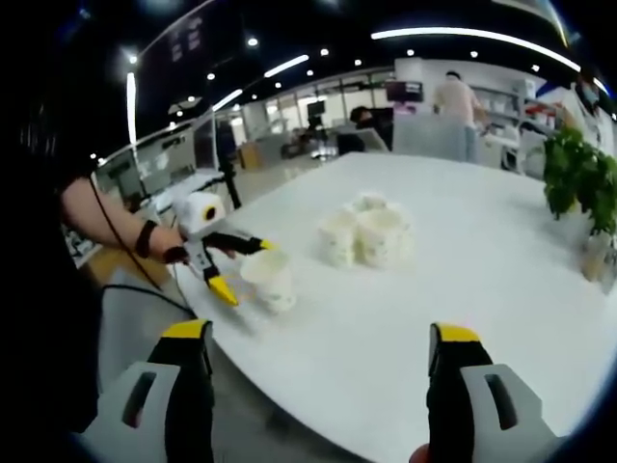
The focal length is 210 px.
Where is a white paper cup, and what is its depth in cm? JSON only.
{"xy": [264, 269], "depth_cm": 29.3}
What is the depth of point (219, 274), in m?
0.26
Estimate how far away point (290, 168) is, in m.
4.49
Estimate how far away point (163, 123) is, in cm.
379.1
